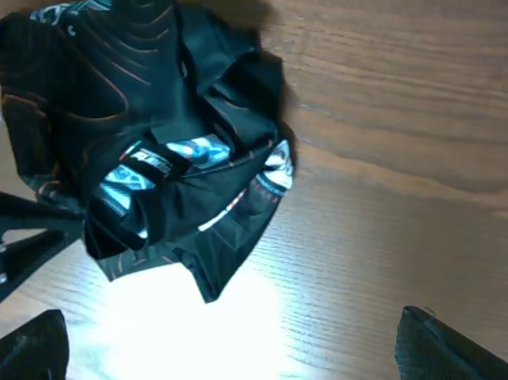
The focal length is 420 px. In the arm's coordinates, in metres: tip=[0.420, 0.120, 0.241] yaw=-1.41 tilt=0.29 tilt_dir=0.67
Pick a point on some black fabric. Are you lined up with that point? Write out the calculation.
Black fabric: pixel (131, 76)
Where the gripper would land: (274, 183)
Error right in the picture: about -0.096 m
Error up in the picture: about 0.077 m
Picture right, in the arm's axes = (cos(yaw), sin(yaw)) = (cos(-1.41), sin(-1.41)) = (0.160, -0.987)
Picture up, in the arm's axes = (-sin(yaw), cos(yaw)) = (0.987, 0.160)
Move = error right * picture right + error up * picture up = -0.096 * (0.160, -0.987) + 0.077 * (0.987, 0.160) = (0.061, 0.107) m
Goal = tip + move = (0.420, 0.120) + (0.061, 0.107) = (0.481, 0.227) m
Distance to move = sqrt(0.061^2 + 0.107^2) = 0.123 m
Lined up (within 0.02 m)? 0.123 >= 0.02, so no
